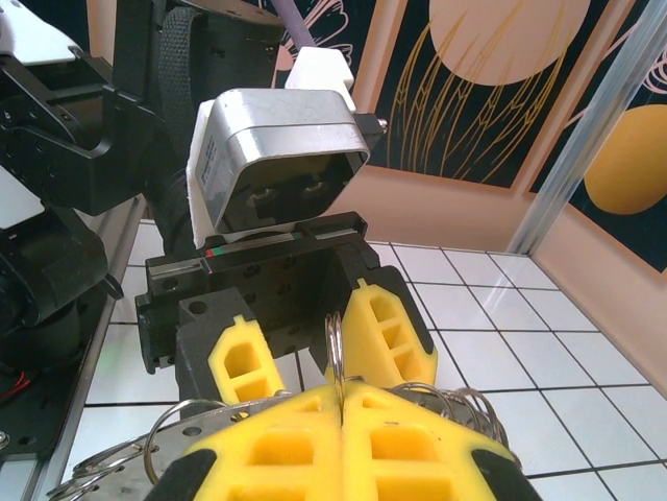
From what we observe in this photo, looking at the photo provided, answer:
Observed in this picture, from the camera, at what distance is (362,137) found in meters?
0.121

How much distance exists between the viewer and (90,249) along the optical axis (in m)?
0.332

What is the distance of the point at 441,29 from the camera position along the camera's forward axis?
589 millimetres

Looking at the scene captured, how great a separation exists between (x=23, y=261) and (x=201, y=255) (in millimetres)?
212

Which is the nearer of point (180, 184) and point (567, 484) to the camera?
point (180, 184)

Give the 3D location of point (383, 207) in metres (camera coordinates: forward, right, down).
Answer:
(0.736, 0.089, -0.085)

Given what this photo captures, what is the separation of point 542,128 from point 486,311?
349mm

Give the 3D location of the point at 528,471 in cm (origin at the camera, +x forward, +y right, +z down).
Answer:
(41.0, 19.7, 21.7)

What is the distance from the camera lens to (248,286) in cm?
15.9

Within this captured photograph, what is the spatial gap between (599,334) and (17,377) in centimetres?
75.0

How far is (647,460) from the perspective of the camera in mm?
457

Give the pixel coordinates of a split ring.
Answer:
(334, 344)

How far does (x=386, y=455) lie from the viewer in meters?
0.071

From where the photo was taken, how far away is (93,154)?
0.199 meters

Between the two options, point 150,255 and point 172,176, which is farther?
point 150,255

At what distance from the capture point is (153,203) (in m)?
0.212

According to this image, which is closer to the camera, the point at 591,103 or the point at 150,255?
the point at 150,255

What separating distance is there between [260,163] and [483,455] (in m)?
0.081
